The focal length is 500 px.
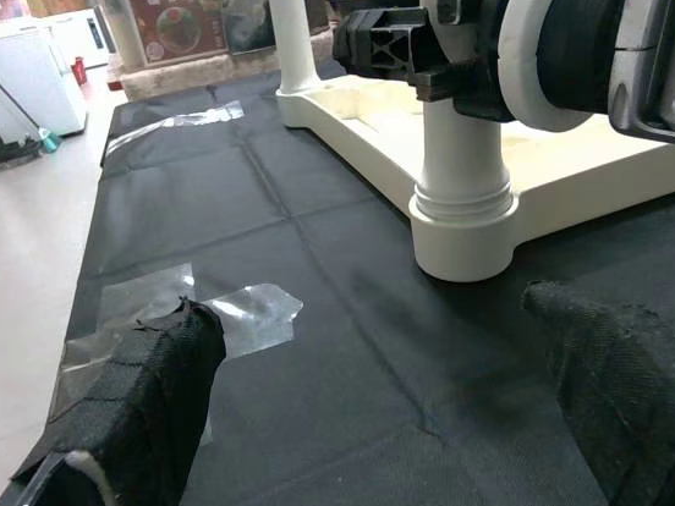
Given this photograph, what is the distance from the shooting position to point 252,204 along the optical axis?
1.290 feet

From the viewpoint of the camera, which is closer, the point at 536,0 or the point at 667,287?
the point at 536,0

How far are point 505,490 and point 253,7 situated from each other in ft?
3.605

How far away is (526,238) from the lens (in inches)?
11.31

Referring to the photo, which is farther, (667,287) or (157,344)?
(667,287)

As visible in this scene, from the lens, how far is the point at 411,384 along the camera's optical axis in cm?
21.5

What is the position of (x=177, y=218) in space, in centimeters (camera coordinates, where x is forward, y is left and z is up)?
(39.5, 12.7, 2.7)

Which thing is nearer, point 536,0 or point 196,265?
point 536,0

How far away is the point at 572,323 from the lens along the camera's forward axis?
0.085 m

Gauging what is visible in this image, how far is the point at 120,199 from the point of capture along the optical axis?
1.461 feet

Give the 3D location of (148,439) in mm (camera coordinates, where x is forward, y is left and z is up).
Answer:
(70, 27, -27)

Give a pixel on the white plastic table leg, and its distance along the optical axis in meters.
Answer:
[464, 152], 0.236 meters

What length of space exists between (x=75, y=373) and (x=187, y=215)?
168 millimetres

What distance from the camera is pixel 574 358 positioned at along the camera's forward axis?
3.34 inches

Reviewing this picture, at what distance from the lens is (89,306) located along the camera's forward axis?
311 mm

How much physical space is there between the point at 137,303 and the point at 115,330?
0.024 metres

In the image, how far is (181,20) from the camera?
103.0cm

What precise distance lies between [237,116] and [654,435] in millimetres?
596
